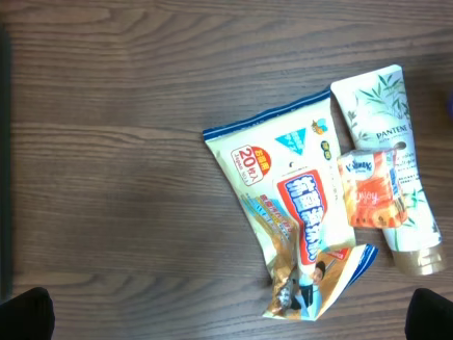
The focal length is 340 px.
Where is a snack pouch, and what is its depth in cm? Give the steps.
Position in the image: (276, 149)
Endpoints: (265, 112), (329, 306)
Size in pixels = √((329 − 265)² + (306 − 112)²) = 204 px
Actual size ≈ 20.2 cm
Distance = focal length × actual size / size in pixels = 340 × 20.2 / 204 = 33.7 cm
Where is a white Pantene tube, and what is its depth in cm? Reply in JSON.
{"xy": [371, 94], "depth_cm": 34.4}
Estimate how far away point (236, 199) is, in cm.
36.7
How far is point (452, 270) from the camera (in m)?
0.38
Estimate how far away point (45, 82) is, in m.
0.35
